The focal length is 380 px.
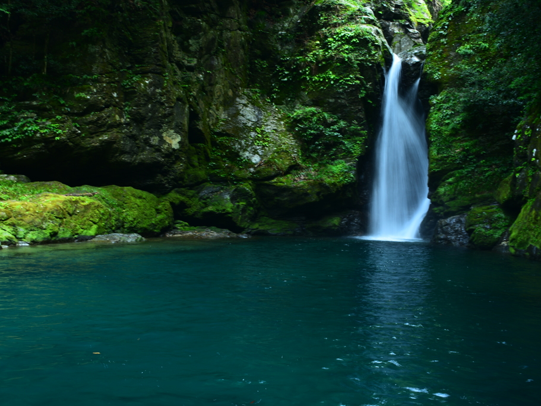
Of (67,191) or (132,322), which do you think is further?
(67,191)

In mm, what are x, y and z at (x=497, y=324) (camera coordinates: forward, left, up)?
(4637, -2704, -1446)

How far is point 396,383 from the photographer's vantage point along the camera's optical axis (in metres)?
3.12

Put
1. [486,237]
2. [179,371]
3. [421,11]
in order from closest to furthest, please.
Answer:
1. [179,371]
2. [486,237]
3. [421,11]

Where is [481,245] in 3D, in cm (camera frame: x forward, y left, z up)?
(1247, -677, -135)

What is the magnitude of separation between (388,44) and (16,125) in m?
18.9

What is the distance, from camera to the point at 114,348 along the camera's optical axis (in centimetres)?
360

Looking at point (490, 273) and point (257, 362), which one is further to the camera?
point (490, 273)

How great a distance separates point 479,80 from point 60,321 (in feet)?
55.3

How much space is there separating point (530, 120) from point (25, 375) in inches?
554

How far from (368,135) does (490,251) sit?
9.16m

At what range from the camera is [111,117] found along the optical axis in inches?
553

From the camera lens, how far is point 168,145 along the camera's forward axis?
50.4ft

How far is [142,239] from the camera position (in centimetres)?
1281

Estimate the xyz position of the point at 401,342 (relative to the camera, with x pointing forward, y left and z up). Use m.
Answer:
(4.01, -1.36, -1.45)

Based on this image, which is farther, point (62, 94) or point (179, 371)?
point (62, 94)

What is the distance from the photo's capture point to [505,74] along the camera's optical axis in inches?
573

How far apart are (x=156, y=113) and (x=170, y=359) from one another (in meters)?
13.2

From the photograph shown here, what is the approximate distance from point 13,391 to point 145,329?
151 centimetres

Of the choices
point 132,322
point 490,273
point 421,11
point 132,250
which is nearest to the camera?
point 132,322

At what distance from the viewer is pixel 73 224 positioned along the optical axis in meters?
11.5

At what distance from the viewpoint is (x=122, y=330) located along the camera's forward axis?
4101mm

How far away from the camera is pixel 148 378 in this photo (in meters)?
3.02
